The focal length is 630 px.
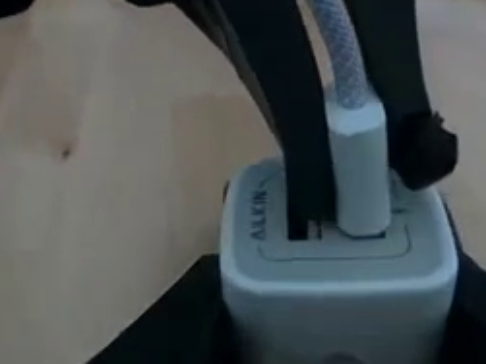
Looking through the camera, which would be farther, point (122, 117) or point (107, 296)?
point (122, 117)

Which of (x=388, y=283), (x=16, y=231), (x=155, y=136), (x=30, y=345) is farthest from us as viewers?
(x=155, y=136)

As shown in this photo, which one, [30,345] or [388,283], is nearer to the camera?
[388,283]

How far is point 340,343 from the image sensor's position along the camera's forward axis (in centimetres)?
8.5

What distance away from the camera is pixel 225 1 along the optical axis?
8.7cm

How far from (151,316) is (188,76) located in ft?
0.945

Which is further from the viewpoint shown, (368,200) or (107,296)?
(107,296)

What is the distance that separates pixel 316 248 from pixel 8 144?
246 millimetres

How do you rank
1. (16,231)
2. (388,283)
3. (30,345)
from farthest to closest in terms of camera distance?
1. (16,231)
2. (30,345)
3. (388,283)

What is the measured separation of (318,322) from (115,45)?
0.314 meters

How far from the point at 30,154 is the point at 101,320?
0.099 meters

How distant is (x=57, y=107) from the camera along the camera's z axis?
0.323 m

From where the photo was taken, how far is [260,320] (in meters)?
0.084

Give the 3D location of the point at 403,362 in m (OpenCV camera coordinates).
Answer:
(0.023, 0.025, 0.087)

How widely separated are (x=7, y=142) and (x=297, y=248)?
245 mm

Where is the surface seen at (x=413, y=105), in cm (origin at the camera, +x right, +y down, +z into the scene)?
(2.5, -1.1, 9.0)

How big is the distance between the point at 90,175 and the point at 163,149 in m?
0.039

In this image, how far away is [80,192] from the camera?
0.283 m

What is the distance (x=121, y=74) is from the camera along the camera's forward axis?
0.350 m

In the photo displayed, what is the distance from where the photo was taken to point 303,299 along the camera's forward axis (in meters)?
0.082

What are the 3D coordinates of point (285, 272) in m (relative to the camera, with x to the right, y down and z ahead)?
(0.006, 0.012, 0.084)

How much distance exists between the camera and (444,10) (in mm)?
455

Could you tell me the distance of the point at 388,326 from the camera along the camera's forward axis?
8.4 cm
